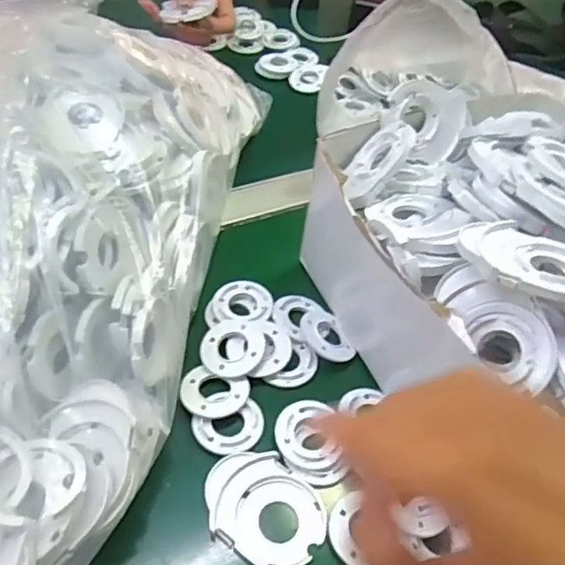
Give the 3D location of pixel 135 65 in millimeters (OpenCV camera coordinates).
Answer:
(-107, -158, 407)

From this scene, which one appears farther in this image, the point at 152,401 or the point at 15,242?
the point at 152,401

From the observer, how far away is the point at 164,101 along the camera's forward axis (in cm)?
41.4

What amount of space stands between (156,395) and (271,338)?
0.089m

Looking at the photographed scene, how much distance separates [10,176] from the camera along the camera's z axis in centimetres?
28.8

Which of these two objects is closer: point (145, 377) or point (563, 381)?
point (563, 381)

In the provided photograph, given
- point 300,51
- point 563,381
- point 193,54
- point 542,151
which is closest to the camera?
point 563,381

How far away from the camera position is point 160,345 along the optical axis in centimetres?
34.9

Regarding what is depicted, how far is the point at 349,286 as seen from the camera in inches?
16.33

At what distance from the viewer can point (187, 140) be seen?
0.413m

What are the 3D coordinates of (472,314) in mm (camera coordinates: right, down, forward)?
(100, 17, 292)

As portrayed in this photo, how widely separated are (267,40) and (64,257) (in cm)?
47.9

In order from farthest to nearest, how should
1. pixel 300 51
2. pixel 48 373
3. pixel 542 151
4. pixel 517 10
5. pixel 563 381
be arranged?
pixel 517 10 → pixel 300 51 → pixel 542 151 → pixel 48 373 → pixel 563 381

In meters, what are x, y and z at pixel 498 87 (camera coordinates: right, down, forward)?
(0.178, -0.161, 0.460)

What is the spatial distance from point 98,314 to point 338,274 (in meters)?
0.180

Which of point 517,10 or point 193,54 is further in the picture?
point 517,10

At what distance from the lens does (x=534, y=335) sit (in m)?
0.274

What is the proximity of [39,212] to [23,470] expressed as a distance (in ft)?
0.432

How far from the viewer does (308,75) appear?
0.625 m

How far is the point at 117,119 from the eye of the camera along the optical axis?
14.72 inches

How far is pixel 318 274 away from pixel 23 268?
8.52 inches

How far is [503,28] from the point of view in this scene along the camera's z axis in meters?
0.723

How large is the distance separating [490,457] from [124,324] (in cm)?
22.9
